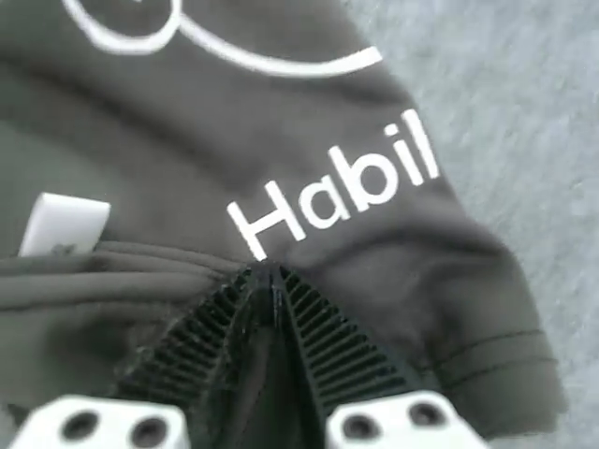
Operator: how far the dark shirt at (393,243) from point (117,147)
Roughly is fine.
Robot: ~9 centimetres
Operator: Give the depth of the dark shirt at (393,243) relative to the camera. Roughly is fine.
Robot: ~14 centimetres
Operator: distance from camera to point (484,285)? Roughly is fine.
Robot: ~13 centimetres
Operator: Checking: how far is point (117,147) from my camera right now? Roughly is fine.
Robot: ~12 centimetres
